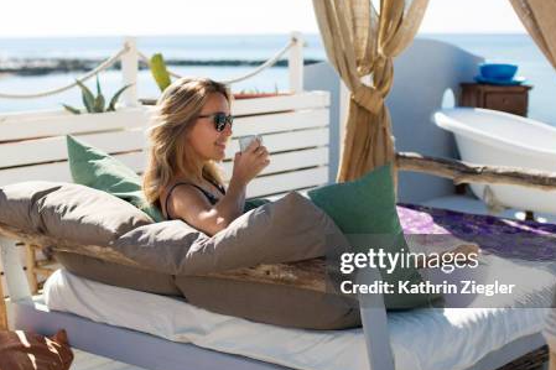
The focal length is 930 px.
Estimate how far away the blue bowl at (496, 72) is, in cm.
726.0
